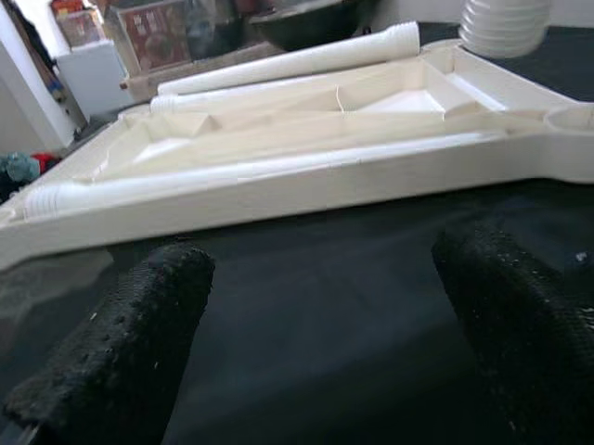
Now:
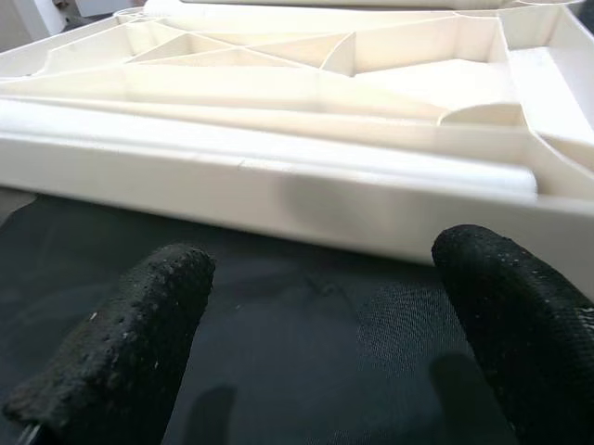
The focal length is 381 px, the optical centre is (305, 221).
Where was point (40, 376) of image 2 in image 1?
on the gripper
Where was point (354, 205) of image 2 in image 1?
moved
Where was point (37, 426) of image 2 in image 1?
on the gripper
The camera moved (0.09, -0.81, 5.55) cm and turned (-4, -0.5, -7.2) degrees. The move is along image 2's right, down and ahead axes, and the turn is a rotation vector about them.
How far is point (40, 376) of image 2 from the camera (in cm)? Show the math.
Match in image 1: it moves with the camera, so can't triangulate
Estimated depth ≈ 5.4 cm
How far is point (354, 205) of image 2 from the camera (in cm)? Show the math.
Match in image 1: it moved, so can't triangulate
Estimated depth ≈ 13.8 cm
